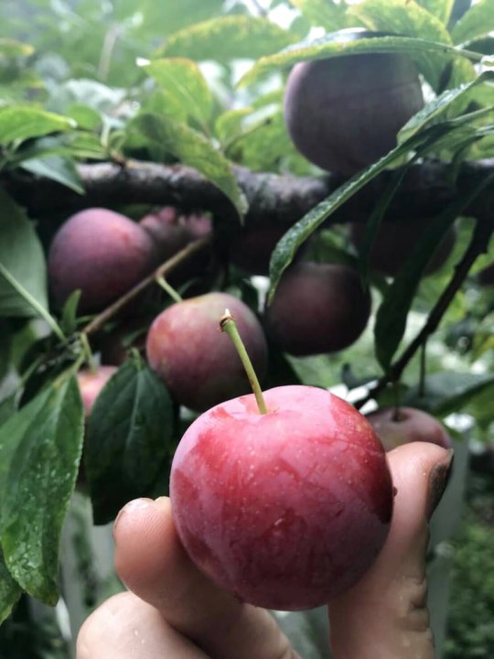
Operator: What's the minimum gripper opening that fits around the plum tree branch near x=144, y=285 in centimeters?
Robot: 0.3
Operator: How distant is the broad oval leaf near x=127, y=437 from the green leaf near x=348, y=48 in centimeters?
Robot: 14.0
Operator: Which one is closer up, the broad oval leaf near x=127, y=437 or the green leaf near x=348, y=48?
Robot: green leaf
